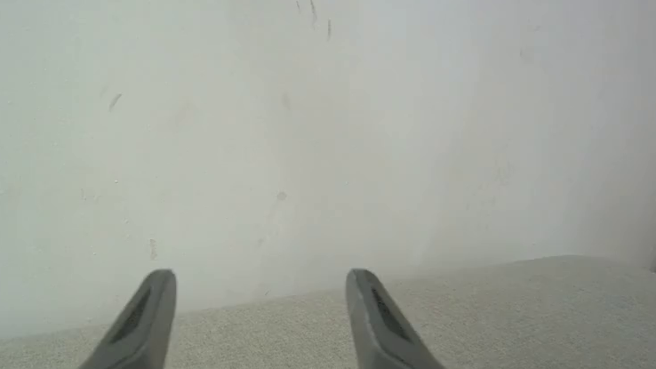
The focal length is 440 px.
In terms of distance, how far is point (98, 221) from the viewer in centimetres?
34.4

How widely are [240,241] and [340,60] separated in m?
0.191

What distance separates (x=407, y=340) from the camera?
0.271 feet

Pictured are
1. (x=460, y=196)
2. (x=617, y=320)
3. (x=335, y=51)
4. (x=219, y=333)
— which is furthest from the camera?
(x=460, y=196)

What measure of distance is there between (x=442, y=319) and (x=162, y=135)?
0.258m

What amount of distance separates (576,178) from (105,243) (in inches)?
24.91

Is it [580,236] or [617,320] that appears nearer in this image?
[617,320]

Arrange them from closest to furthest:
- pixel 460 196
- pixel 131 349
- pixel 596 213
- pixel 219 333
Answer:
pixel 131 349 → pixel 219 333 → pixel 460 196 → pixel 596 213

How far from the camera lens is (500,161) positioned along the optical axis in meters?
0.572

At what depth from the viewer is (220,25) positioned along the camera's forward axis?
13.84 inches

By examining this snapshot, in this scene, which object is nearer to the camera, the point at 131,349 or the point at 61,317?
the point at 131,349

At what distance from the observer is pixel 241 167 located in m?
0.397

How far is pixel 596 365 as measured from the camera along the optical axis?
0.269 m

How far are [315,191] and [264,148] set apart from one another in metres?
0.074

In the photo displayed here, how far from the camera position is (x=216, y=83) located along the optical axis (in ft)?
1.189

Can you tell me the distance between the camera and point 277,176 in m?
0.419

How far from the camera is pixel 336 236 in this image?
18.88 inches

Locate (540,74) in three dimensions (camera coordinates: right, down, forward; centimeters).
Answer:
(24.5, -12.6, 55.4)

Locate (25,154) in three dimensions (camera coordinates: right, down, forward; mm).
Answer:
(-224, -24, 304)

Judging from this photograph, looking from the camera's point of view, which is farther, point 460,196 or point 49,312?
point 460,196

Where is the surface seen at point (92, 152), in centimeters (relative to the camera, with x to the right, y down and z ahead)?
(-18.4, -2.6, 32.8)

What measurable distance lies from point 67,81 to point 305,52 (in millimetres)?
193

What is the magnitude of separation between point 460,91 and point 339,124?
0.151 metres
